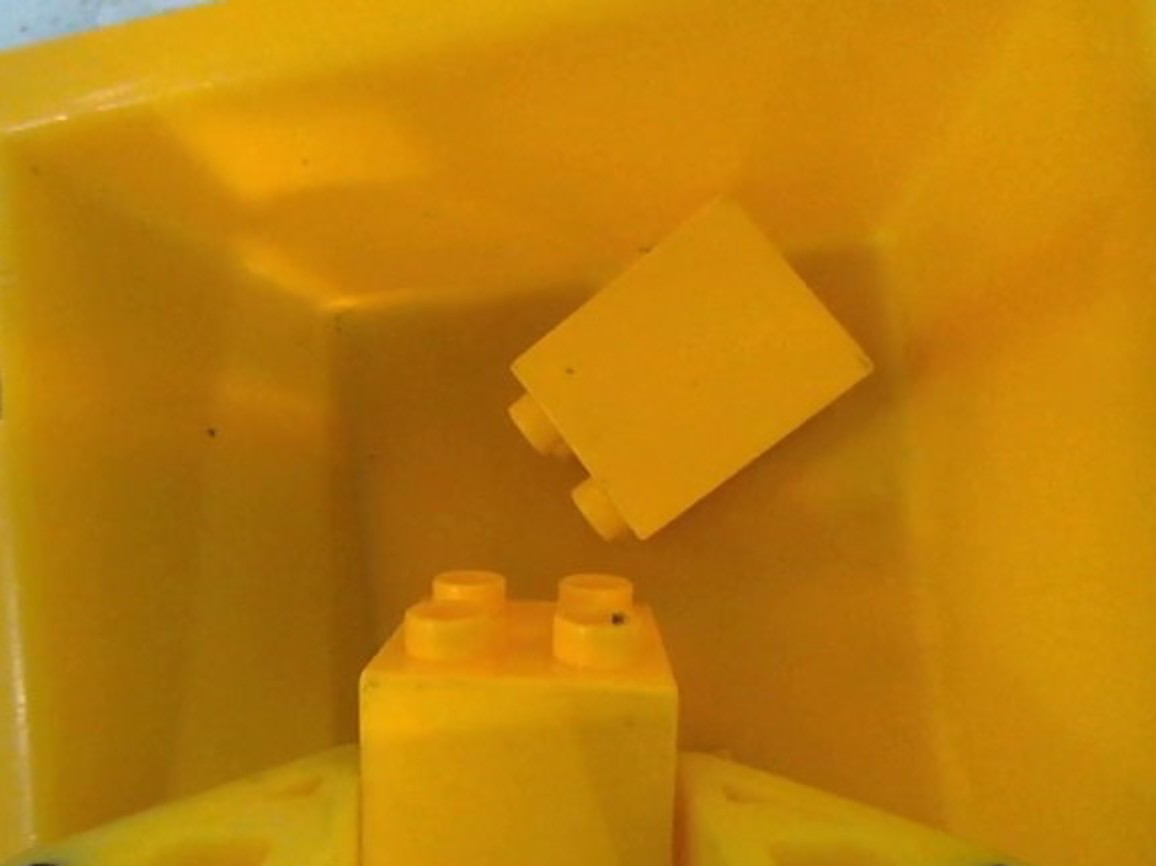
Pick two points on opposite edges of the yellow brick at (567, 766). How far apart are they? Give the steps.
Real size ≈ 3.1 cm
Edges: (361, 766), (679, 766)
Size in the image = 679 - 361 = 318 px
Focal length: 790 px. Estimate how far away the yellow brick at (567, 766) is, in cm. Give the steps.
Depth = focal length · real size / size in the image = 790 · 3.1 / 318 = 7.7 cm
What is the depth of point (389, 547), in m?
0.149
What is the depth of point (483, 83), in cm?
8.0
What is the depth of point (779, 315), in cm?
10.6
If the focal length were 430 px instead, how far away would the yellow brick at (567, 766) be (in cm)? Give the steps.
Depth = focal length · real size / size in the image = 430 · 3.1 / 318 = 4.2 cm
